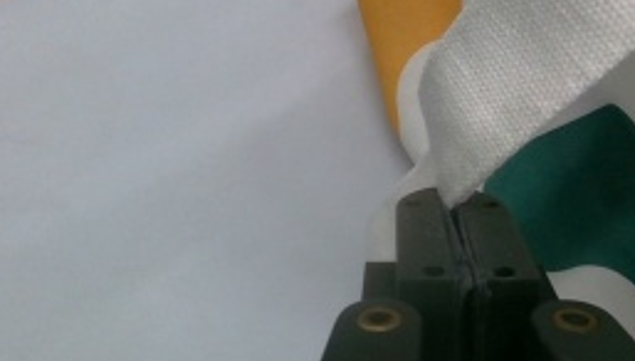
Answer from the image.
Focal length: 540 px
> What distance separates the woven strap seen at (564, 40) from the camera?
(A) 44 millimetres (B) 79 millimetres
B
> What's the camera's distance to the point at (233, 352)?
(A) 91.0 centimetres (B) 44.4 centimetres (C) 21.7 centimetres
C
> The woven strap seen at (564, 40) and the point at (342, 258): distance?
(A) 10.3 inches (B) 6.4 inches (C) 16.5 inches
B
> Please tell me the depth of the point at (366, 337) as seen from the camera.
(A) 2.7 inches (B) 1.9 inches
A
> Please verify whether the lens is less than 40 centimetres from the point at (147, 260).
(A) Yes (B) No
A
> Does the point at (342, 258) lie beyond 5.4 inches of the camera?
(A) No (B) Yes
B
